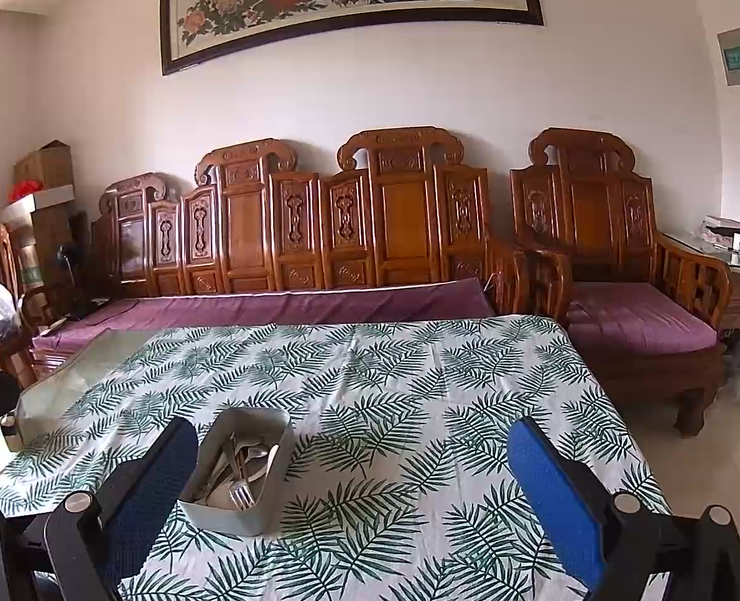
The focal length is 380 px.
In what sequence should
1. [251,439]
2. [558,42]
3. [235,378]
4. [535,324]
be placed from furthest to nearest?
[558,42] > [535,324] > [235,378] > [251,439]

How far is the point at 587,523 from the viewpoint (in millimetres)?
65

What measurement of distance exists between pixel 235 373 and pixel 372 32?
147.9cm

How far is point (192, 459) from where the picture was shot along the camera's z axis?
0.338 ft

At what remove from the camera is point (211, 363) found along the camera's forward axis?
0.82m

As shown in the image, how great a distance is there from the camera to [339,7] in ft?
4.34

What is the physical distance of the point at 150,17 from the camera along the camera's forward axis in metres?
1.40

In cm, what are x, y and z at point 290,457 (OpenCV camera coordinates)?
(-11.7, 23.4, 53.0)

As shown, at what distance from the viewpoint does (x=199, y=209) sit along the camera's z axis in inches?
65.90

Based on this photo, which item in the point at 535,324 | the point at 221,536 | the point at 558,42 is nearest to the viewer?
the point at 221,536

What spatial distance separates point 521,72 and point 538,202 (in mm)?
583

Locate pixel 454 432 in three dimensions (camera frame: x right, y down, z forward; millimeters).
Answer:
(133, 204, 564)

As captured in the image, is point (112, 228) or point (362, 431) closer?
point (362, 431)

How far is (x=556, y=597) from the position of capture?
0.904 feet

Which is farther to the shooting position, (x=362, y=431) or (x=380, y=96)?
(x=380, y=96)

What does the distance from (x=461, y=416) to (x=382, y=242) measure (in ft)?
3.50

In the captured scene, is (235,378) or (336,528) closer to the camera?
(336,528)

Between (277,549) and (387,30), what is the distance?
177.1cm

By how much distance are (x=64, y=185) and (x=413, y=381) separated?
7.578 feet

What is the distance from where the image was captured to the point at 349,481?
48.5 centimetres

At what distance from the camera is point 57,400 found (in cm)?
67.2

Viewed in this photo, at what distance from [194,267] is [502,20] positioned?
1.82 meters

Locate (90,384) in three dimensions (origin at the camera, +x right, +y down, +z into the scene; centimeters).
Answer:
(-68.9, 20.2, 74.7)
